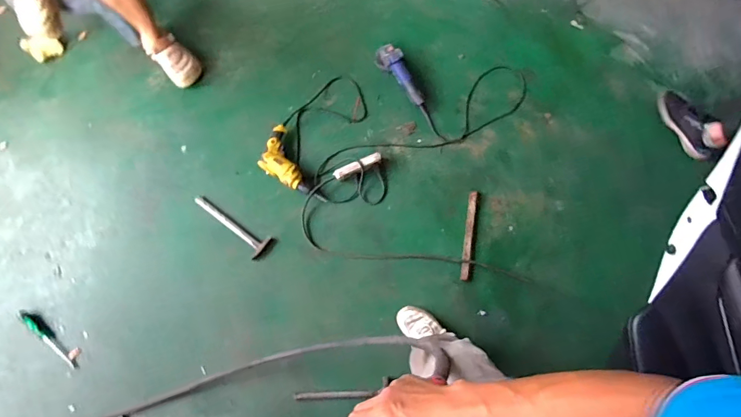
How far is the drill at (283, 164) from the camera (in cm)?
139.5
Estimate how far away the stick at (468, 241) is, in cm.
137.4
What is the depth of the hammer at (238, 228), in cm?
136.0
